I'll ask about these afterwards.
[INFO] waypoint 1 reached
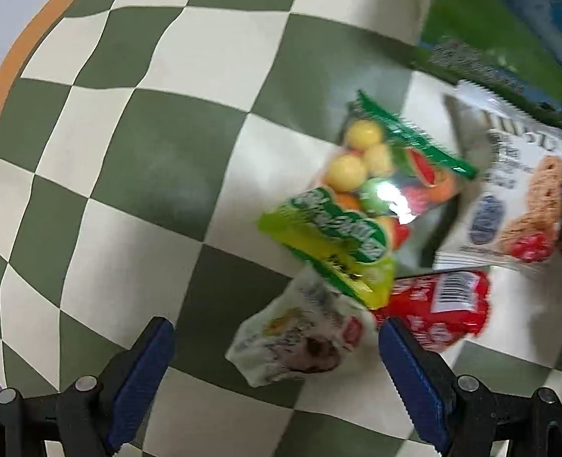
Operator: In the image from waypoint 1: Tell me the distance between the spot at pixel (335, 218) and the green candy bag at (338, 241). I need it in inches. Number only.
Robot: 0.4
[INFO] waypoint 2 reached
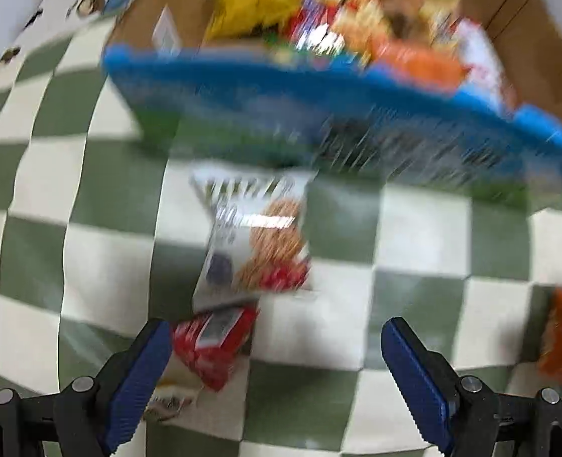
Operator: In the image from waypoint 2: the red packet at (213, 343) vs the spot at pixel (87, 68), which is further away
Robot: spot at pixel (87, 68)
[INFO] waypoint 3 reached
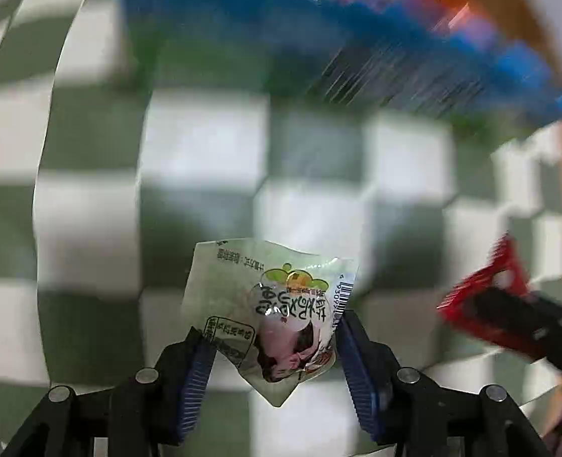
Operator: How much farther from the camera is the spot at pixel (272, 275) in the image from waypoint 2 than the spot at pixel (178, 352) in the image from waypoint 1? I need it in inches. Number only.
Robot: 1.5
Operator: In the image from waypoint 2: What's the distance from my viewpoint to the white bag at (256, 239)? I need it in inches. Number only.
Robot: 7.0
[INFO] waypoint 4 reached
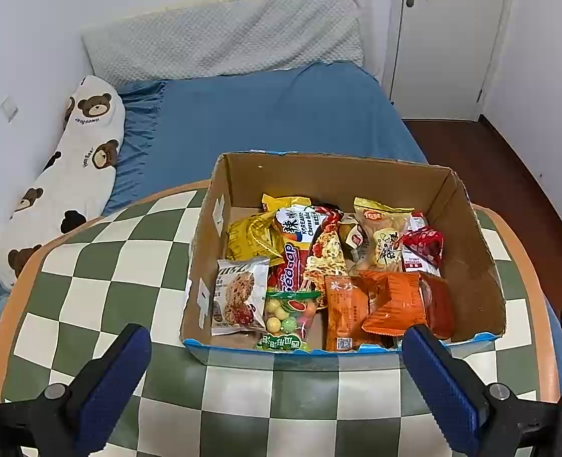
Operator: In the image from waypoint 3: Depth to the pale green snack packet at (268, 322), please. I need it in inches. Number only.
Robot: 3.8
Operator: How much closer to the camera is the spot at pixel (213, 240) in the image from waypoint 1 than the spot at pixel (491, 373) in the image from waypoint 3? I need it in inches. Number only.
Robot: 3.3
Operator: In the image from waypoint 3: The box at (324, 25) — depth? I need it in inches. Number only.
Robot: 4.8
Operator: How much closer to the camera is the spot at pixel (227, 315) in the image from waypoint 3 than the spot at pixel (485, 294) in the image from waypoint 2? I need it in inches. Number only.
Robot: 4.0
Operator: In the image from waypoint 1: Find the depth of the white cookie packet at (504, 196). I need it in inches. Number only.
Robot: 4.4
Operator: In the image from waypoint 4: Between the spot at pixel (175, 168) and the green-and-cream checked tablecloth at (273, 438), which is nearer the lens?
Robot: green-and-cream checked tablecloth at (273, 438)
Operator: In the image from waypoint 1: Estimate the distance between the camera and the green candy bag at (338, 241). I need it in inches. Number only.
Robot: 5.2
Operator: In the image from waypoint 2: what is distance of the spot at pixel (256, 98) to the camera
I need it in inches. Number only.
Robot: 5.0
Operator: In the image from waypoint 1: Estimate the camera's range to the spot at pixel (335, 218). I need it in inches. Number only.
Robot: 5.2
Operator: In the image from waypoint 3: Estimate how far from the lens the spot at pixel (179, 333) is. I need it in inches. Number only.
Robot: 7.2
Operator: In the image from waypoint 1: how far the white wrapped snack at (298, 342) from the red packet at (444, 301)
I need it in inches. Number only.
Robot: 2.7
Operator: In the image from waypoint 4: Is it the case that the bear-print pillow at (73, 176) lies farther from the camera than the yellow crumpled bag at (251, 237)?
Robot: yes
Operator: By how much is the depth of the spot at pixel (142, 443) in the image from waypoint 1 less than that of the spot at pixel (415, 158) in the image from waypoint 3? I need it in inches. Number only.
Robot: 3.0
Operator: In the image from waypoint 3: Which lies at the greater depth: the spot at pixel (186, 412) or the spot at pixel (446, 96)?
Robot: spot at pixel (446, 96)
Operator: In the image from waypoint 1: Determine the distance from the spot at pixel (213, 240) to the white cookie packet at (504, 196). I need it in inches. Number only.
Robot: 5.4
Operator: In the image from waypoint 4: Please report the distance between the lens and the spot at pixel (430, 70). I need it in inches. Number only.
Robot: 62.5
